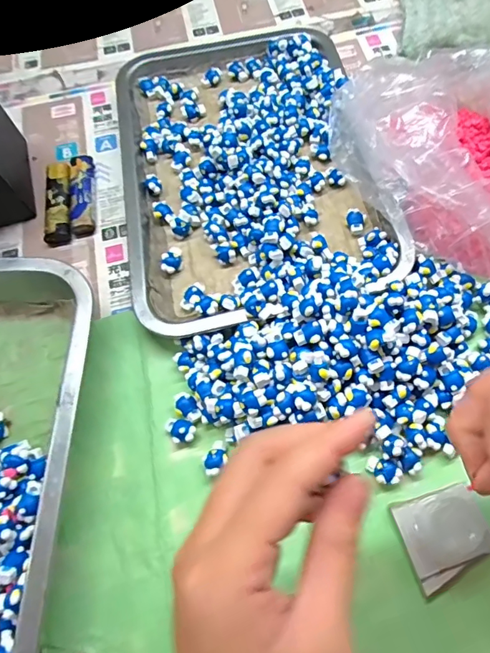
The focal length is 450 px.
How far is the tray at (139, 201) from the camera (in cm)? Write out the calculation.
Endpoints: (132, 308), (410, 239)
Real size ≈ 24.7 cm
Size in pixels = √((410 - 132)² + (308 - 239)²) = 286 px
Depth = focal length × real size / size in pixels = 450 × 24.7 / 286 = 38.9 cm
